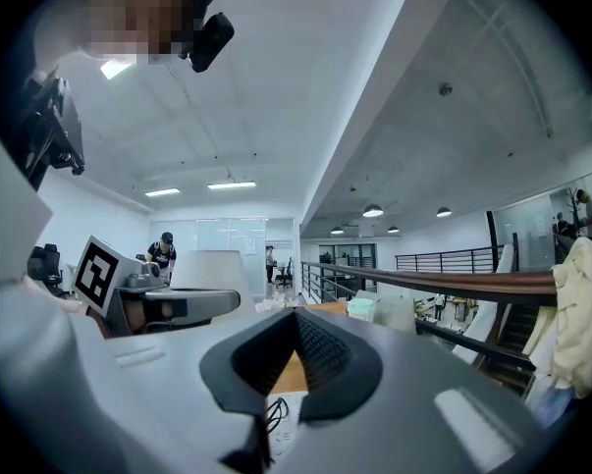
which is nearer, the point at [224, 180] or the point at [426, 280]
The point at [426, 280]
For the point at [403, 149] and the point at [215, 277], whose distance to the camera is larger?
The point at [403, 149]
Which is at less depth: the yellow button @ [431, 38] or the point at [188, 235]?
Not in this picture
